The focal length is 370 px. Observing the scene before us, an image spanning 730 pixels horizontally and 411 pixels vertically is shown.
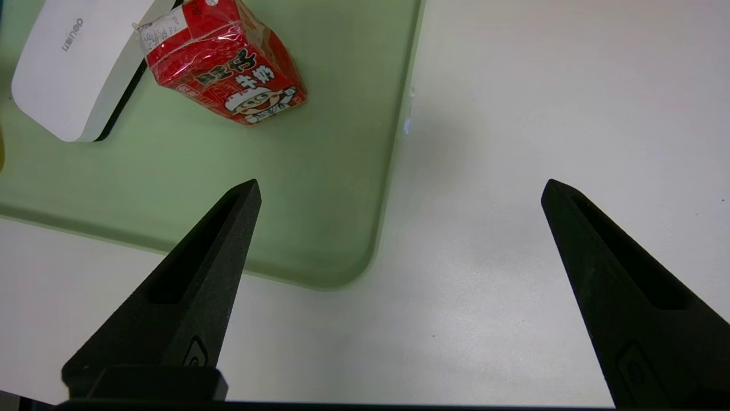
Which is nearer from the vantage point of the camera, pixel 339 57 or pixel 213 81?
pixel 213 81

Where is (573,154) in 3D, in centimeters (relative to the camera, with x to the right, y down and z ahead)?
(12.8, -3.3, 22.9)

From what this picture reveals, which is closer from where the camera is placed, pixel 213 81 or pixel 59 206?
pixel 213 81

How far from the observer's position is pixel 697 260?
8.82 inches

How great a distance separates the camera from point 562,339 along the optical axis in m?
0.236

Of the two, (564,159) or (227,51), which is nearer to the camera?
(227,51)

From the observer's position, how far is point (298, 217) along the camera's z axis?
9.86 inches

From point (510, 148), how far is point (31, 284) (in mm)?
363

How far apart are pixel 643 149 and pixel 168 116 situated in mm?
311

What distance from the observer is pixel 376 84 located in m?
0.239

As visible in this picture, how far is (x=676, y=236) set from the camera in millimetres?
225

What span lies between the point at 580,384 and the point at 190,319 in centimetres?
25.5

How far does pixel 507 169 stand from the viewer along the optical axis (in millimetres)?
234

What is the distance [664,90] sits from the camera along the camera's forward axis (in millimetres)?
221

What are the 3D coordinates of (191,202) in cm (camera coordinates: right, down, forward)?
(-12.4, -0.4, 25.9)

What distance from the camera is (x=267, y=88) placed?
0.660 ft

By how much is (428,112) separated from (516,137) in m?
0.058

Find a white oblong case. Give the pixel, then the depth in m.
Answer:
(68, 68), 0.229 m

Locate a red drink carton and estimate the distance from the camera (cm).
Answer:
(225,68), 17.1 cm
